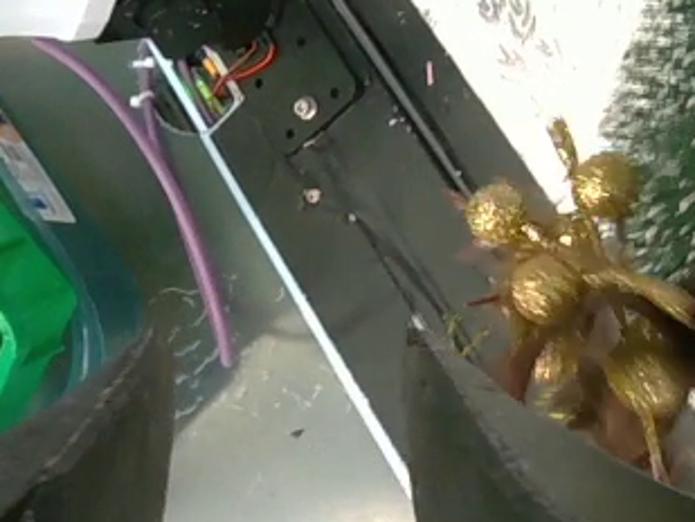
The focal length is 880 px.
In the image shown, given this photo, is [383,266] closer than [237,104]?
Yes

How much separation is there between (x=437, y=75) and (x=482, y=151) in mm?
52

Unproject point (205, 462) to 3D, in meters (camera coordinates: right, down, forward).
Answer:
(-0.100, 0.141, 0.615)

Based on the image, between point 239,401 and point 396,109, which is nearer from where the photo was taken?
point 396,109

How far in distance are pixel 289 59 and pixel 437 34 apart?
9.8 centimetres

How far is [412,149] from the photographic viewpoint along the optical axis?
1.694 ft

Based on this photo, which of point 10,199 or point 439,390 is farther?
point 10,199

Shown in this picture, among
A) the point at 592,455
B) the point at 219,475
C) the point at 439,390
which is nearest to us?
the point at 592,455

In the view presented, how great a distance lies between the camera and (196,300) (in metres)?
0.607

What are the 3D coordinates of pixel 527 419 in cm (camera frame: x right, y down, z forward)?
(2.0, 1.8, 10.2)

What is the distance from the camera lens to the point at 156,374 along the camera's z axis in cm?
13.6

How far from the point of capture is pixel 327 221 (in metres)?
0.547

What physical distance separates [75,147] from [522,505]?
620mm

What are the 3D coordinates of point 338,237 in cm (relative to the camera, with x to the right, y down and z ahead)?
(-0.6, -1.5, 54.4)

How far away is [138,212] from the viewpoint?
625mm

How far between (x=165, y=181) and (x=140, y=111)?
0.196 feet

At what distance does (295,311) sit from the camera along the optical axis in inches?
22.26

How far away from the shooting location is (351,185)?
537mm

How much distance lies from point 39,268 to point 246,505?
0.213 meters

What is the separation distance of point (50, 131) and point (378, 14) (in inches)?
11.11

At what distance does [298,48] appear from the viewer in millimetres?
541

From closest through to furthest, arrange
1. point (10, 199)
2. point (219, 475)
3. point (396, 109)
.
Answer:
1. point (396, 109)
2. point (10, 199)
3. point (219, 475)

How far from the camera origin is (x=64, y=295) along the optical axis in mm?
531
